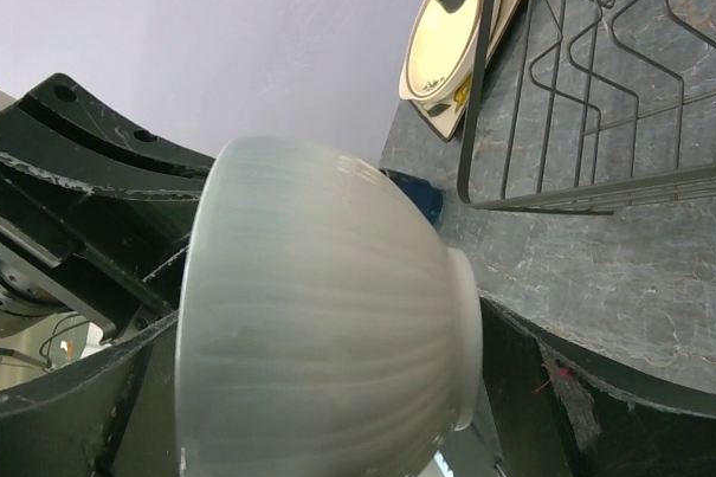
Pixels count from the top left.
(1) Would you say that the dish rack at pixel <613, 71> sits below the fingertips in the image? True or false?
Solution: false
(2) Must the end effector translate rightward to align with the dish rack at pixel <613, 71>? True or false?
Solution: true
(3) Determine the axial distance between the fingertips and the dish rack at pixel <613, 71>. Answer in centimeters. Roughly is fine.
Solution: 26 cm
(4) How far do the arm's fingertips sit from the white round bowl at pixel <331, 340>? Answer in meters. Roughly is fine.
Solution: 0.06 m
